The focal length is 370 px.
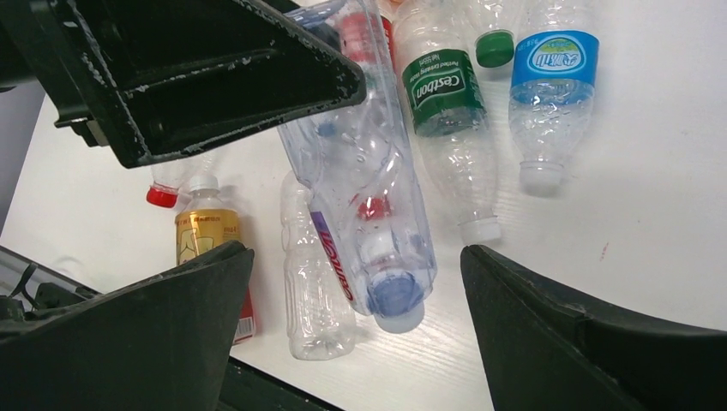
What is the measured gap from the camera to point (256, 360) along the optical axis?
0.402m

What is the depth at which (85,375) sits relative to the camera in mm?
61

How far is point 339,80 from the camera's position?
5.31 inches

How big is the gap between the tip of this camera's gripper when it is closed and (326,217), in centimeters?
2.7

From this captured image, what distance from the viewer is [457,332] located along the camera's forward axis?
1.103ft

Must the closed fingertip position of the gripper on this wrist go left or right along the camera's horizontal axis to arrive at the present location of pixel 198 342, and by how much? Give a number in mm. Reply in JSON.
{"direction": "left", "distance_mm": 43}

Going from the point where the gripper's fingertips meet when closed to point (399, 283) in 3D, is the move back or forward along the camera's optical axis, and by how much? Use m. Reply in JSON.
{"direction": "forward", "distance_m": 0.044}

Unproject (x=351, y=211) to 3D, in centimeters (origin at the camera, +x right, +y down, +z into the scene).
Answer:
(-0.4, 0.3, 17.1)

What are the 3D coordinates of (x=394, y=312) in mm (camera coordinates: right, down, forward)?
(19, 59, 202)

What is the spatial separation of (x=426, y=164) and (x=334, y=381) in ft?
0.763

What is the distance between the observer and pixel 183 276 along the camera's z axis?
10.1cm

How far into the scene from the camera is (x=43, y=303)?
1.677ft

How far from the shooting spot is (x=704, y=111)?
0.294 meters

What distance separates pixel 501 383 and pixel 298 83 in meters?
0.117

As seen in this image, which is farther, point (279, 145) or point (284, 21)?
point (279, 145)

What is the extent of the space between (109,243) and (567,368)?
57.9 centimetres

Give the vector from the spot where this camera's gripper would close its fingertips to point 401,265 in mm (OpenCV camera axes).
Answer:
(23, 13, 40)

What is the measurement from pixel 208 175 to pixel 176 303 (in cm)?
35.1

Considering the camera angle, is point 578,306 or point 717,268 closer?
point 578,306

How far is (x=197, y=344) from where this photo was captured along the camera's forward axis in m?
0.103

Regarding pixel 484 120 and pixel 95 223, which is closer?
pixel 484 120

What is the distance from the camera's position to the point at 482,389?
32.3cm

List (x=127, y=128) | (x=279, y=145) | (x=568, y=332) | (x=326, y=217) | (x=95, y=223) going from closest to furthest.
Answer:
1. (x=568, y=332)
2. (x=127, y=128)
3. (x=326, y=217)
4. (x=279, y=145)
5. (x=95, y=223)

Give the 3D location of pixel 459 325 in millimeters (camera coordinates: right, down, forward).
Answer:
(90, 111, 336)

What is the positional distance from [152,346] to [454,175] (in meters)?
0.270

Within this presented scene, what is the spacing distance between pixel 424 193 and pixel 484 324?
0.811 ft

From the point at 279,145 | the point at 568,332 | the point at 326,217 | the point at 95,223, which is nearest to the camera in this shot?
the point at 568,332
